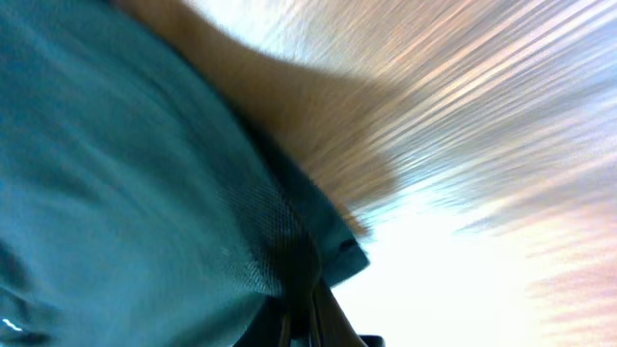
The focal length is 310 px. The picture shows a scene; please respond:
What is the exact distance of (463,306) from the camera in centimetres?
12.5

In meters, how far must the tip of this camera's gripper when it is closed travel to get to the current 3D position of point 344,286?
0.05

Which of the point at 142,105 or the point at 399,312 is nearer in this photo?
the point at 142,105

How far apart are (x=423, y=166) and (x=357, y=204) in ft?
0.09

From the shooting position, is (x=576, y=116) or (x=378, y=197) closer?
(x=576, y=116)

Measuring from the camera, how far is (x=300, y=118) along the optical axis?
0.10 meters

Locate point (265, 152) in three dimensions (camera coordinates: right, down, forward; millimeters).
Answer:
(-14, -7, 112)

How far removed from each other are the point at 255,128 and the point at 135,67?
0.05 metres

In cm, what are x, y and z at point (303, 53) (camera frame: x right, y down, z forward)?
(-0.1, -3.4, 9.0)

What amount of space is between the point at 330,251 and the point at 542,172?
3.02 inches

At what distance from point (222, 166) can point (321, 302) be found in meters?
0.06

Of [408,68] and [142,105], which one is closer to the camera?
[408,68]

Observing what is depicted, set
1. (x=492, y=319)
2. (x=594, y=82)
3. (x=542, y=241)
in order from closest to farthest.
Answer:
(x=594, y=82) → (x=542, y=241) → (x=492, y=319)

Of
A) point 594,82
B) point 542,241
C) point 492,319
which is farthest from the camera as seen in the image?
point 492,319

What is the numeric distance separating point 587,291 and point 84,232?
0.22 m

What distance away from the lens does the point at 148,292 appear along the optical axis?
17.3 cm

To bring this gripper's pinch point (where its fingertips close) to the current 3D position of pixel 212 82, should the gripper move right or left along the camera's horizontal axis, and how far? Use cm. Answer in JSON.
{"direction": "left", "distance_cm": 3.1}

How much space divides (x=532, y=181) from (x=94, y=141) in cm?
15.9

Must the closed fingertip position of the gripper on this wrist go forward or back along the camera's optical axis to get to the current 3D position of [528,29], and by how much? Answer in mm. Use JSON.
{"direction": "back", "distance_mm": 24}

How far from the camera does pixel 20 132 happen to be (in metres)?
0.14

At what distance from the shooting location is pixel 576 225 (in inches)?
3.62

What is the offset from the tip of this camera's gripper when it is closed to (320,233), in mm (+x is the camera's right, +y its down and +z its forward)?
(6, -11, 29)

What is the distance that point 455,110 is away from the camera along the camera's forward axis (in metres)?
0.09

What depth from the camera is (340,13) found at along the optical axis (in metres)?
0.08

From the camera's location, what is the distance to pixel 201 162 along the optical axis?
0.12m

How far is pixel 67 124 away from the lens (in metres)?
0.13

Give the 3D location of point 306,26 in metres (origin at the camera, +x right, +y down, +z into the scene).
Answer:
(0.000, -0.040, 0.086)
